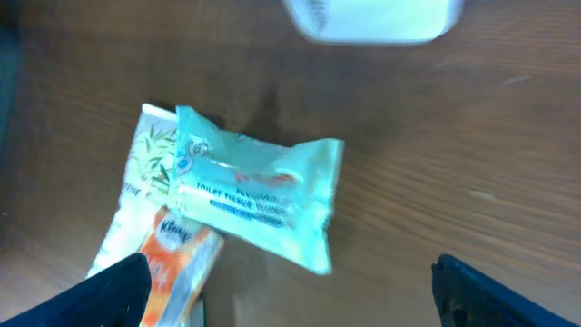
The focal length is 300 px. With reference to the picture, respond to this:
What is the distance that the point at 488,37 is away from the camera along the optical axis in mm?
166

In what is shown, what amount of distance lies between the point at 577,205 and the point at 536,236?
0.02 metres

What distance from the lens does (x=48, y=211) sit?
1.082ft

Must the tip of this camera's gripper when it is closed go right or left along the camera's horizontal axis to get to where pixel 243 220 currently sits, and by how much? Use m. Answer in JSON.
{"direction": "left", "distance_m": 0.026}

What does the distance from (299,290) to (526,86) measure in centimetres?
18.2

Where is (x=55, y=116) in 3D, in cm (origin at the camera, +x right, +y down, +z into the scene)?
(-26.7, -5.3, 33.6)

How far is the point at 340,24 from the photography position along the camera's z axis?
0.18 metres

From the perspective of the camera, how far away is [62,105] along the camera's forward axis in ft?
1.09

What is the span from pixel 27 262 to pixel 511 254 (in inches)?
18.33

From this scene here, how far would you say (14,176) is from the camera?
363 mm

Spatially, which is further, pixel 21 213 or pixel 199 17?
pixel 21 213

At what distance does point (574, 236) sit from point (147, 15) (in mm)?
359

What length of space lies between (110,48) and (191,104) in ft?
0.44

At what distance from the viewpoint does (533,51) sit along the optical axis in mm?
157

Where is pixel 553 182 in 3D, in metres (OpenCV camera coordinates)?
(0.136, 0.010, 0.150)

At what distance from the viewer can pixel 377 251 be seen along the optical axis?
183mm

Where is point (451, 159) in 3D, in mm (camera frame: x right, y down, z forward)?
(95, -2, 169)

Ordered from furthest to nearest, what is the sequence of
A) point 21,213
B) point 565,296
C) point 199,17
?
point 21,213, point 199,17, point 565,296

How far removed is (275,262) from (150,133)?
0.479 ft

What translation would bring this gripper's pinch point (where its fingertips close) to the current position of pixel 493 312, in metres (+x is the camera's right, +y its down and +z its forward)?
(0.047, -0.001, -0.028)

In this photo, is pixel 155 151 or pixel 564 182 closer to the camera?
pixel 564 182

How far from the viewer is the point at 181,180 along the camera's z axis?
0.636 feet

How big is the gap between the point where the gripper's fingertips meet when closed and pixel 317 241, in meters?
0.09

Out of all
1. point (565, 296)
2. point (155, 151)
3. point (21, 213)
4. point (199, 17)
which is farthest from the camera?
point (21, 213)

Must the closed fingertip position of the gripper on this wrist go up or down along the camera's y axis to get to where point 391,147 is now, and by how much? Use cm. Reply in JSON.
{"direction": "up", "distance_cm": 4.4}

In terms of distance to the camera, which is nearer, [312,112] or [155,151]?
[312,112]

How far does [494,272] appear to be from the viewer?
15.7 cm
